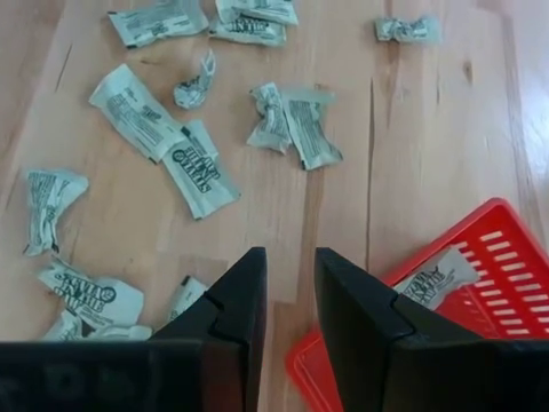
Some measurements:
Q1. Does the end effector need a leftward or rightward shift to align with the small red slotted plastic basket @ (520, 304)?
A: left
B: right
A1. B

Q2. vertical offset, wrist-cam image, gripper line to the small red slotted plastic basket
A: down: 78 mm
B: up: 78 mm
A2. A

